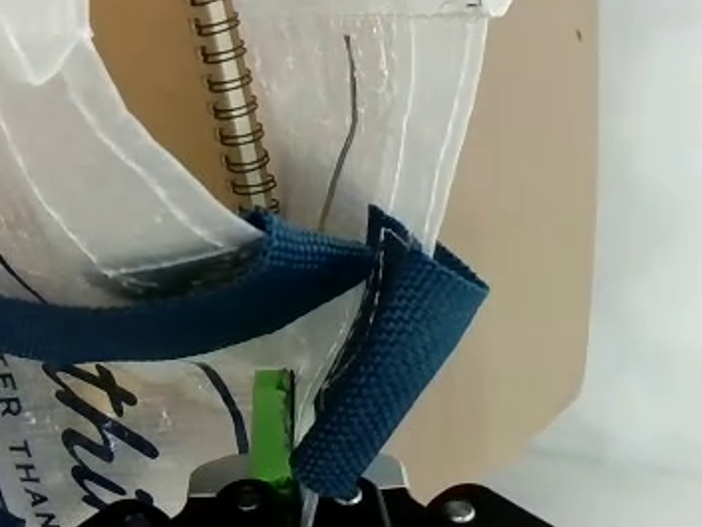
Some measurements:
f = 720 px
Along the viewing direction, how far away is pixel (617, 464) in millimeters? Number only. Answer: 1360
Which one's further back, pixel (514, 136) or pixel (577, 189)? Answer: pixel (577, 189)
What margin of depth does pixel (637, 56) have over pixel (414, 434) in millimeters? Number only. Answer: 659
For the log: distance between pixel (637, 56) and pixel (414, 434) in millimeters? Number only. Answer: 971
